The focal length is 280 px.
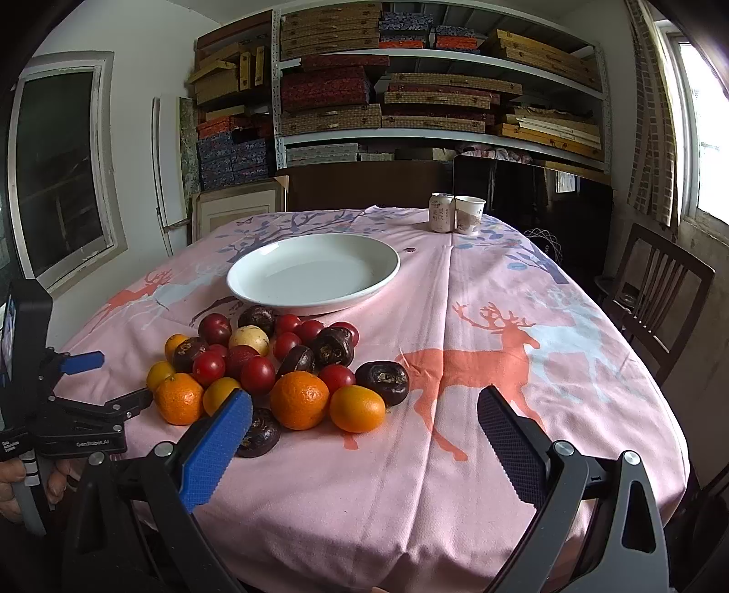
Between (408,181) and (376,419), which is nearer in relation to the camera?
(376,419)

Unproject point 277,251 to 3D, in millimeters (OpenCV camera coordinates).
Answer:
(-161, -108, 480)

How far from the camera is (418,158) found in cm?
132.5

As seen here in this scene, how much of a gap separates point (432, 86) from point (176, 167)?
152.5 centimetres

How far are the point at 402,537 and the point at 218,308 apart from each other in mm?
367

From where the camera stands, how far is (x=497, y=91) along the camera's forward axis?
3.440ft

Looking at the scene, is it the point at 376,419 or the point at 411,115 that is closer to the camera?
the point at 376,419

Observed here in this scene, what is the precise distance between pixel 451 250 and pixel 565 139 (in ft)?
4.181

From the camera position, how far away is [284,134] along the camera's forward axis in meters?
1.252

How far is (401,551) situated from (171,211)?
183.9cm

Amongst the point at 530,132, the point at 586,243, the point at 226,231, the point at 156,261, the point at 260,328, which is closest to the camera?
the point at 260,328

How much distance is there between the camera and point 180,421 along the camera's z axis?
17.7 cm

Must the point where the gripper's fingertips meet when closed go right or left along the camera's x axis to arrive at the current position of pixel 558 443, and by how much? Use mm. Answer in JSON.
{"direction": "right", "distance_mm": 58}

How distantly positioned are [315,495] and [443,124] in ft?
4.946

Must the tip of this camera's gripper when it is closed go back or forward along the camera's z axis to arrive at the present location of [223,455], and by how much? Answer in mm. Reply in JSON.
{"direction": "back", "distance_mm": 50}

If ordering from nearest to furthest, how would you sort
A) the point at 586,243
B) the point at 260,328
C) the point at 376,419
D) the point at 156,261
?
the point at 376,419
the point at 260,328
the point at 586,243
the point at 156,261

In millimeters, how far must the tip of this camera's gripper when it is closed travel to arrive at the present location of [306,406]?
72

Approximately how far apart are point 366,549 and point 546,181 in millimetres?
1547

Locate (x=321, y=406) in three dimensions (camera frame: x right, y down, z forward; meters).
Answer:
(-0.031, 0.067, 0.187)

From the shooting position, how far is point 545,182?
1.097m

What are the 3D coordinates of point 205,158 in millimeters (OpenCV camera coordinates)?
(-1042, -988, 1398)

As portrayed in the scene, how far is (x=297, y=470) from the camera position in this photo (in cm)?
16.0

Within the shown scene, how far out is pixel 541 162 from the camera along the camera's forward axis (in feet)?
3.683

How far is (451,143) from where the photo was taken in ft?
4.258

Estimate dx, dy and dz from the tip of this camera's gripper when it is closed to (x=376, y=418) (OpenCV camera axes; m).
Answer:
(0.006, 0.039, 0.057)

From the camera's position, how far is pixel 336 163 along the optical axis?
1.322 metres

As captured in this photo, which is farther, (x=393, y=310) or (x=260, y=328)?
(x=393, y=310)
